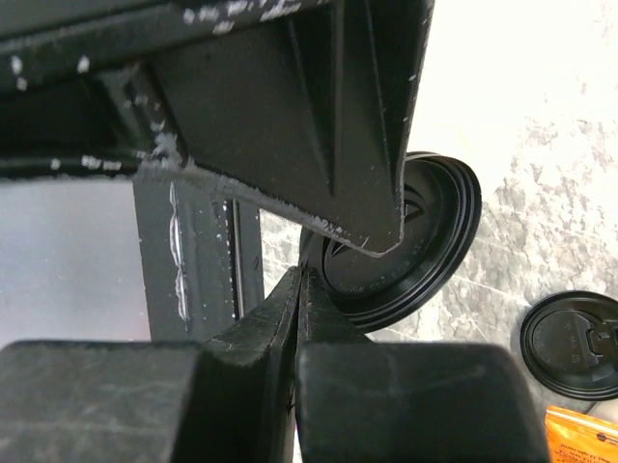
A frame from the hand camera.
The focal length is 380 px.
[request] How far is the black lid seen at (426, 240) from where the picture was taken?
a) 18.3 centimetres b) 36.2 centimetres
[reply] a) 18.3 centimetres
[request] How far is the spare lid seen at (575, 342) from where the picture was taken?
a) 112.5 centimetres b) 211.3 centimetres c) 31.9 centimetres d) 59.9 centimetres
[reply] c) 31.9 centimetres
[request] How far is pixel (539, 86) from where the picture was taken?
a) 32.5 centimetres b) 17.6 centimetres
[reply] a) 32.5 centimetres
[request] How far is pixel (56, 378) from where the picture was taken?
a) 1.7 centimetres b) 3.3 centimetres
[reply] b) 3.3 centimetres
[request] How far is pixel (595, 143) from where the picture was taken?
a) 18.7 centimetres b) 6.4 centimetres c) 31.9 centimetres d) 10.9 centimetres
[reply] c) 31.9 centimetres
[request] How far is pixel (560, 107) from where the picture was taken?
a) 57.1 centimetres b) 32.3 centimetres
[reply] b) 32.3 centimetres
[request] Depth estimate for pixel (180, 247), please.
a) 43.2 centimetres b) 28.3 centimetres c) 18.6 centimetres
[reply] a) 43.2 centimetres
